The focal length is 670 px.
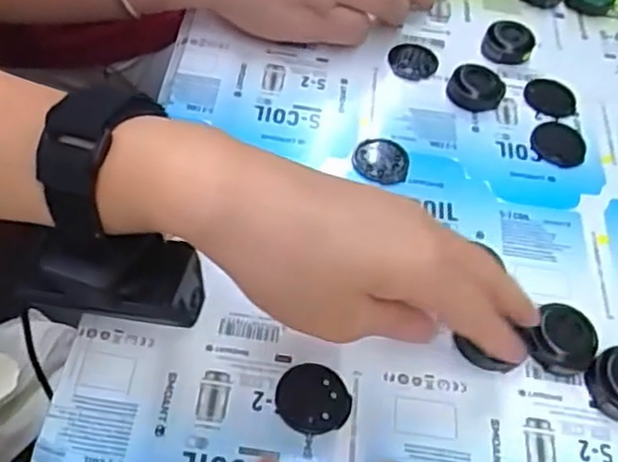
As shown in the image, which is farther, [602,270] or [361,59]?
[361,59]

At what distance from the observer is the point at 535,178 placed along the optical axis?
1.198 ft

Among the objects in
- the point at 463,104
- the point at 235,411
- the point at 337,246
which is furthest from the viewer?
the point at 463,104

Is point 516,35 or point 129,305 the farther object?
point 516,35

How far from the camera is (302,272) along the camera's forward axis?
0.213m

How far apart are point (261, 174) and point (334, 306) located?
0.049 metres

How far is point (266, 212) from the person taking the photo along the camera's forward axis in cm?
21.0

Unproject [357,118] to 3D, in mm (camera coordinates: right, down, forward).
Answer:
(27, -63, 374)

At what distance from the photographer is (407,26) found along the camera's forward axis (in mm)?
422

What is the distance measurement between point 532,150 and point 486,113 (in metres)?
0.033

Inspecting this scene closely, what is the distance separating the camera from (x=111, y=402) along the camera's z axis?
269 millimetres

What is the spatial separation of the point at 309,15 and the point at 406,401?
217 millimetres

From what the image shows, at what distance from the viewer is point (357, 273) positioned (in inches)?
8.29

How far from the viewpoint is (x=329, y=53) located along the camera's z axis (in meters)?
0.400

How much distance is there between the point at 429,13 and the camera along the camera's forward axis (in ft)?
1.407

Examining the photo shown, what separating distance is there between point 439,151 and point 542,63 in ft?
0.326

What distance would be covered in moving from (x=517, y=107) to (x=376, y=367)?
7.50 inches

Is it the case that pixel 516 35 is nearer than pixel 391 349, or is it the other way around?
pixel 391 349

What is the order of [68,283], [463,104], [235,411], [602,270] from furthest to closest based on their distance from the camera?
[463,104]
[602,270]
[235,411]
[68,283]

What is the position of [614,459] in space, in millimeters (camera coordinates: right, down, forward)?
(125, 94, 282)

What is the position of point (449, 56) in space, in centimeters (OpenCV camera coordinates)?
(8.6, -10.8, 41.3)

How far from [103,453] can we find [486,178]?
0.767 ft

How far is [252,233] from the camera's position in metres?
0.211
